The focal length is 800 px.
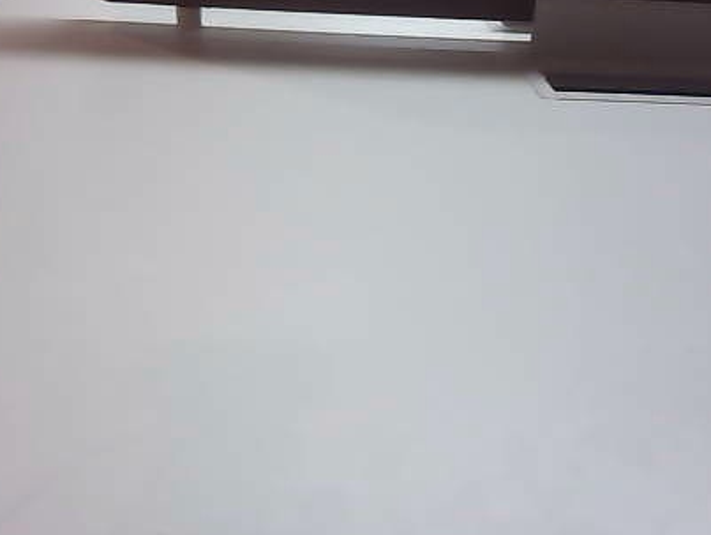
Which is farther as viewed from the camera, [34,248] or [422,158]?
[422,158]

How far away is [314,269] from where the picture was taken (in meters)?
0.421

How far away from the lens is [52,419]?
31.4 cm

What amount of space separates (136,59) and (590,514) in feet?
1.798

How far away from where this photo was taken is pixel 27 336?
0.357m

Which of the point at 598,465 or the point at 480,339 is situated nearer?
the point at 598,465

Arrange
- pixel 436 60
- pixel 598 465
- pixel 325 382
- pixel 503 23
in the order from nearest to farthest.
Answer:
pixel 598 465 < pixel 325 382 < pixel 436 60 < pixel 503 23

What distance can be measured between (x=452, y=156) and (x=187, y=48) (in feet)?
0.973

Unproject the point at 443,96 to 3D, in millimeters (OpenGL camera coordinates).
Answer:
(72, 139, -654)

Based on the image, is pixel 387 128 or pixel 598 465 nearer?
pixel 598 465

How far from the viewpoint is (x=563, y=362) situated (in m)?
0.368

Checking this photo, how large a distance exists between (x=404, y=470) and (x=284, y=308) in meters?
0.115

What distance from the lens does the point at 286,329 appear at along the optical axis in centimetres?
37.5

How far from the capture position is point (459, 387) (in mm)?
349

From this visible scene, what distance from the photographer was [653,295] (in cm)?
42.0

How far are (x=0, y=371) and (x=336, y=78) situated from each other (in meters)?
0.419

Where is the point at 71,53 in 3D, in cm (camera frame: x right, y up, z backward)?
(-24.4, 18.4, -68.4)

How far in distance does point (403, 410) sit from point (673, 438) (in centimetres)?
10.9

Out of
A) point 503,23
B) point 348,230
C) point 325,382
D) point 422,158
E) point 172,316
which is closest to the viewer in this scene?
point 325,382

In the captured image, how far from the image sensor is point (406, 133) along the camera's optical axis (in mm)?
584

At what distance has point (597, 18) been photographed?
72.5cm

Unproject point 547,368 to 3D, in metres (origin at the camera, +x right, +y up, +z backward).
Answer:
(0.086, -0.045, -0.364)

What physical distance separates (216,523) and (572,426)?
0.150 metres
